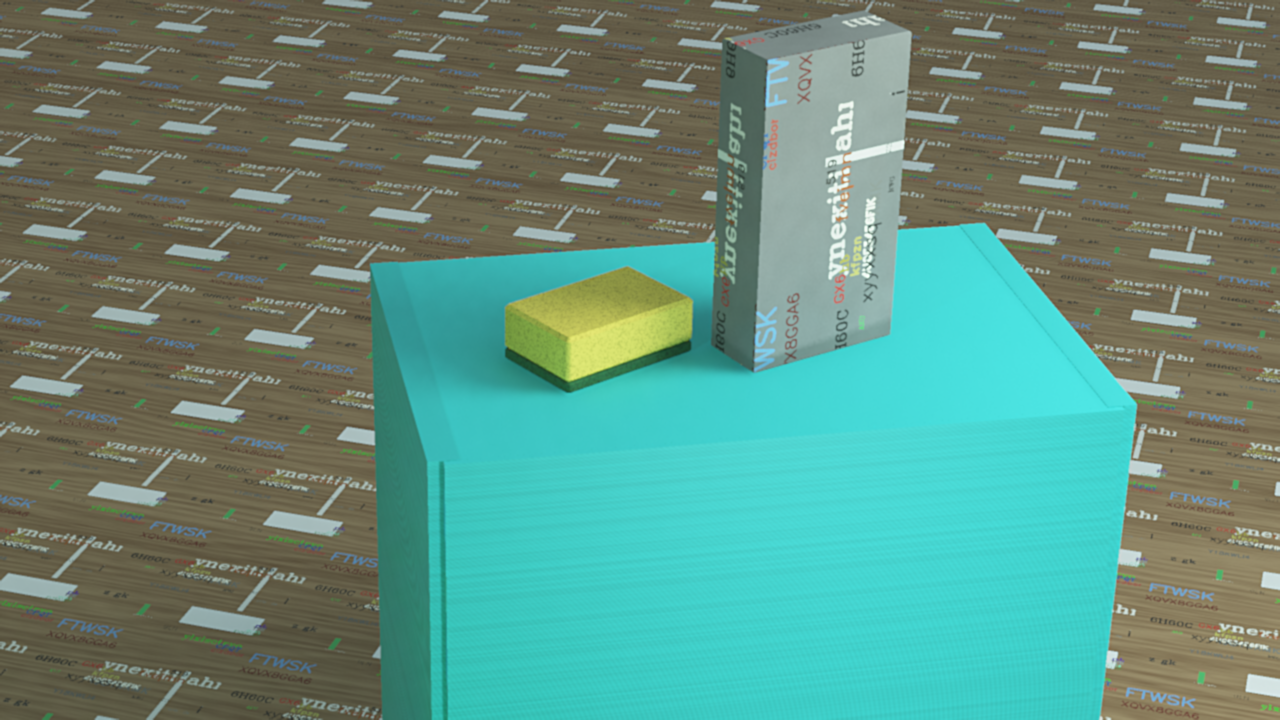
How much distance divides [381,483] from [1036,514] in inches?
15.50

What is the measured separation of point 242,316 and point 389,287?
109.7cm

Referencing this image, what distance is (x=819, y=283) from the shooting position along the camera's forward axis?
137.6cm

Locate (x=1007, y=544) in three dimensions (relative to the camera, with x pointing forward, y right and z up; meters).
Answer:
(1.368, 0.194, -0.098)

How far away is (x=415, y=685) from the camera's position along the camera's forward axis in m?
1.414

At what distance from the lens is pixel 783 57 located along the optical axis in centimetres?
130.3

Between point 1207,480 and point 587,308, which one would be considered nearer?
point 587,308

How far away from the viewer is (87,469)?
2.246 metres

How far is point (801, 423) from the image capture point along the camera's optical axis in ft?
4.345

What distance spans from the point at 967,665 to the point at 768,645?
115mm

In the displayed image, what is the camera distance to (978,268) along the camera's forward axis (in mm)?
1505

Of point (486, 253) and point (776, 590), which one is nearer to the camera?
point (776, 590)

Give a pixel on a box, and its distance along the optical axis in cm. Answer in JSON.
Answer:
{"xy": [808, 188], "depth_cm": 134.6}

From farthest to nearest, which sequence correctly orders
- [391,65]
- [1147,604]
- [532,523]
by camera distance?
[391,65], [1147,604], [532,523]

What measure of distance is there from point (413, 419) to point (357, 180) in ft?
5.111

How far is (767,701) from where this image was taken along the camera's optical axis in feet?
4.526

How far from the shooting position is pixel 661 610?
1.340 metres

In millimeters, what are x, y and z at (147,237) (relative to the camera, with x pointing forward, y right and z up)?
(2701, -514, 128)
